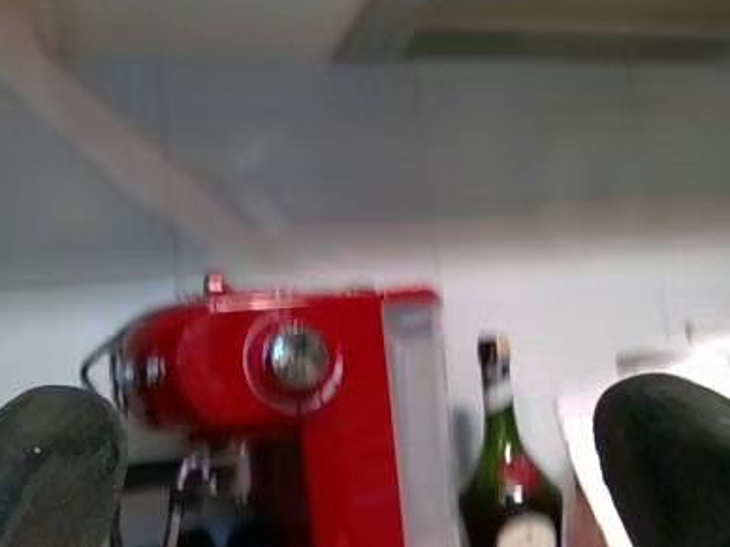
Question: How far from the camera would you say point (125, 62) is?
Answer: 808 millimetres, roughly.

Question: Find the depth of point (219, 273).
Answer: Approximately 804 millimetres.

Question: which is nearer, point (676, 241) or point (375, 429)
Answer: Should be point (375, 429).

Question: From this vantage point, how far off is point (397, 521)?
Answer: It's about 569 millimetres away.

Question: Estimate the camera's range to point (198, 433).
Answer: About 562 millimetres from the camera.

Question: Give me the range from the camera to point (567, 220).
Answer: 927 millimetres, roughly.

